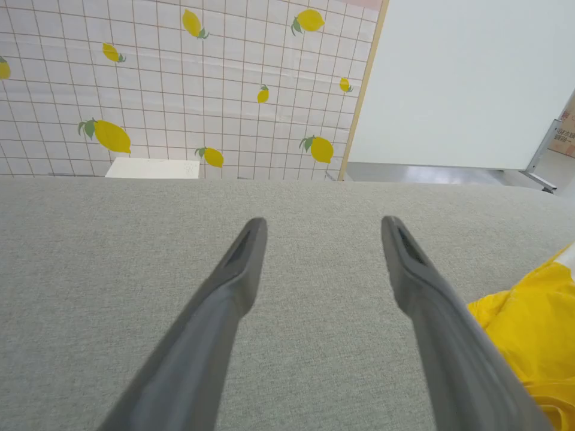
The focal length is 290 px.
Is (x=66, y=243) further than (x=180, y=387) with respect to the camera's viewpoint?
Yes

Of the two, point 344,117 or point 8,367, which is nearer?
point 8,367

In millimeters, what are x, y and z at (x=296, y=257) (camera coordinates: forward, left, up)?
(283, -9, -40)

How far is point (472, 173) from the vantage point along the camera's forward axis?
4.562ft

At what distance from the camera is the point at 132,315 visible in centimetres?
22.0

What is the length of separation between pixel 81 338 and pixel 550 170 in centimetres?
250.3

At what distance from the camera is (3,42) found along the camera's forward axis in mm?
633

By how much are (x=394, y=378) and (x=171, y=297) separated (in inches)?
6.89

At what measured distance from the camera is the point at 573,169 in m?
1.876

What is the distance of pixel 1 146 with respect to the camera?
0.767 metres

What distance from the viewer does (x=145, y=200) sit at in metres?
0.341

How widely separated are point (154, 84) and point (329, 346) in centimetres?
76.9

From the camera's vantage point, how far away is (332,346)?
0.213 m

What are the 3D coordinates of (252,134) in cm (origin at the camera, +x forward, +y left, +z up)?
(86.8, 10.3, 24.2)

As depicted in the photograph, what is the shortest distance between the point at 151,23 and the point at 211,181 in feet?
1.690

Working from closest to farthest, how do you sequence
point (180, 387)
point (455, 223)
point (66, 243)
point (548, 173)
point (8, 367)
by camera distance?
1. point (180, 387)
2. point (8, 367)
3. point (66, 243)
4. point (455, 223)
5. point (548, 173)

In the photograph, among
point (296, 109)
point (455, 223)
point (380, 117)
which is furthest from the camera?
point (380, 117)

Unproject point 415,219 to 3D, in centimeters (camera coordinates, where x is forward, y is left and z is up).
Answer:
(37.1, -16.8, -0.5)

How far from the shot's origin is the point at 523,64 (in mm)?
1074

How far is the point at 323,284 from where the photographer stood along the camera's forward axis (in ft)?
0.851

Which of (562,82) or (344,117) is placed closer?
(344,117)

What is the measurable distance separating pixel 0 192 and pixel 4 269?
14.6cm

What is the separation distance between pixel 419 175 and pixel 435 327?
1393mm
